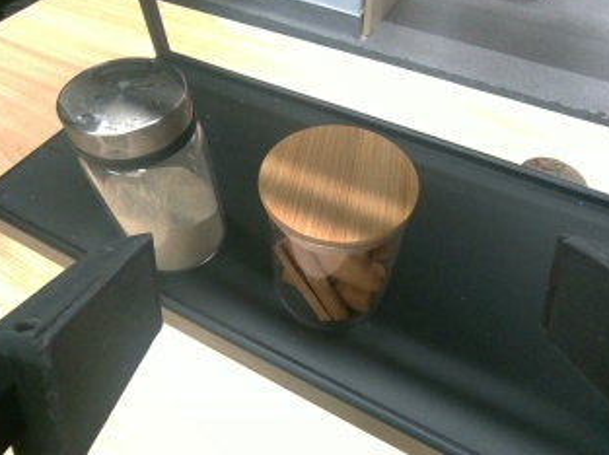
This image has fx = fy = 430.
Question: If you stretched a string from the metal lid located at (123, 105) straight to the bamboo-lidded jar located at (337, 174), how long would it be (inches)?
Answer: 3.5 in

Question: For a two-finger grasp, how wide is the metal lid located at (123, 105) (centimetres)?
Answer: 4.8 cm

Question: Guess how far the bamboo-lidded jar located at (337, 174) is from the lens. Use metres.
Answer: 0.172 m

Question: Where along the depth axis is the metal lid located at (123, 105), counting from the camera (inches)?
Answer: 6.6 in

